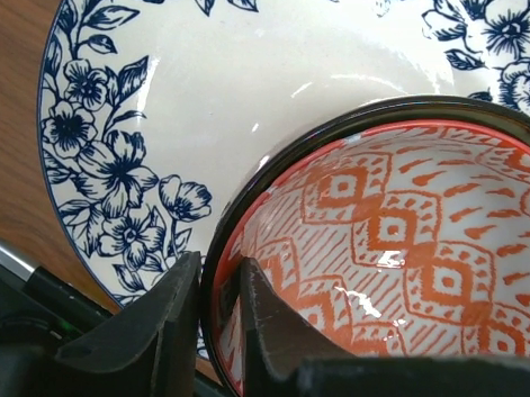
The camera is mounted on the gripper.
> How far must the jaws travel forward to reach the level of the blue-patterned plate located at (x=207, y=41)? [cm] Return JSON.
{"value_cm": 8.4}
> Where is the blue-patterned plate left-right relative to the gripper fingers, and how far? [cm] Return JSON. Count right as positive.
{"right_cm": -0.6}
